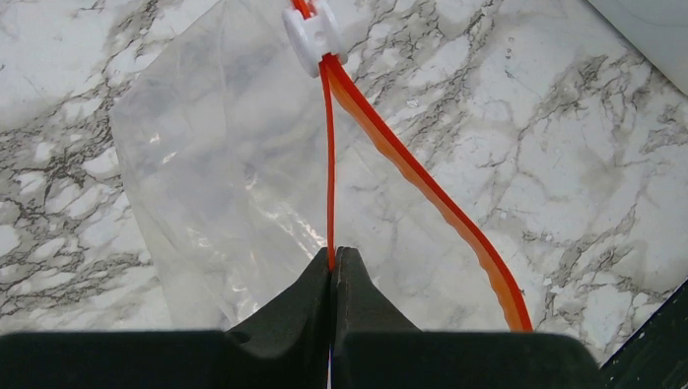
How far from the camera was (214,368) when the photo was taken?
0.03 metres

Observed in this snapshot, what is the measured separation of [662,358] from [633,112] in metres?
0.23

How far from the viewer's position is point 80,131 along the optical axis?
12.78 inches

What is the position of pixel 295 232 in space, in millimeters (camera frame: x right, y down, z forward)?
(-37, 30, 331)

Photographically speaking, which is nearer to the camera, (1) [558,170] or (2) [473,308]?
(2) [473,308]

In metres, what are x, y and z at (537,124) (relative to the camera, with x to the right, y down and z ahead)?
(0.176, -0.063, 0.382)

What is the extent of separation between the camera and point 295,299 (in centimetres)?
9.5

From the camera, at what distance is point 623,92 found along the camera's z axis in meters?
0.40

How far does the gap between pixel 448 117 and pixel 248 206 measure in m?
0.19

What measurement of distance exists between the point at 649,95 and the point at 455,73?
0.656 ft

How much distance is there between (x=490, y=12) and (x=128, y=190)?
1.149 ft

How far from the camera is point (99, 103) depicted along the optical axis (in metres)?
0.33

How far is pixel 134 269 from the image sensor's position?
31.1 centimetres

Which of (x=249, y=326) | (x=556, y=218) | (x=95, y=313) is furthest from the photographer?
(x=556, y=218)

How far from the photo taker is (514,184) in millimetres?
367

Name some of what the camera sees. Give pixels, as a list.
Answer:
- white slider (311, 33)
- clear zip-top bag (232, 178)
- zipper (329, 159)

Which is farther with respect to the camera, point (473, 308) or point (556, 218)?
point (556, 218)

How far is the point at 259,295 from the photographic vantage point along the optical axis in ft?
1.05
